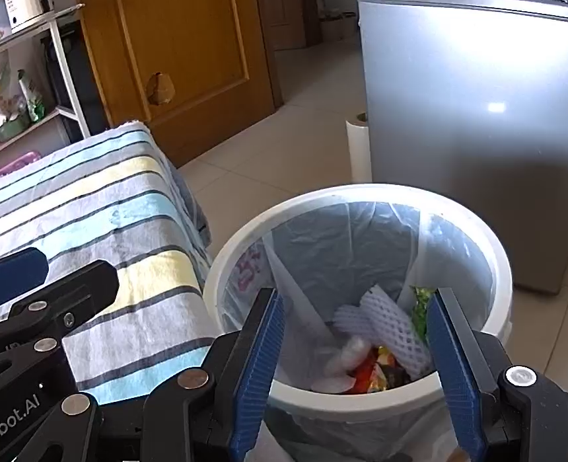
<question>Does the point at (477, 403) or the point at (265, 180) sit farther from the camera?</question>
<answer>The point at (265, 180)</answer>
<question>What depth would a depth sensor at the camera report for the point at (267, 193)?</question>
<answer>Approx. 1322 millimeters</answer>
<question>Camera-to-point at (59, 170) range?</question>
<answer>Approx. 497 millimeters</answer>
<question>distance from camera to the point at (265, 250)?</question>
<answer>Approx. 395 millimeters</answer>
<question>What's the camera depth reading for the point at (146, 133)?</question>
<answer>Approx. 555 millimeters</answer>
